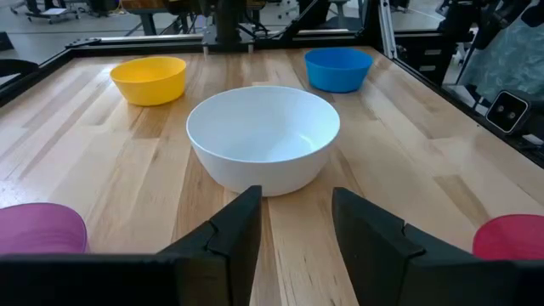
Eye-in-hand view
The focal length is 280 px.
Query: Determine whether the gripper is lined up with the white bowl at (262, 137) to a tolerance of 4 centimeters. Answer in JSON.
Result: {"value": false}
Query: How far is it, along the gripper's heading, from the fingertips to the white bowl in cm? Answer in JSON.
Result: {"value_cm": 25.1}
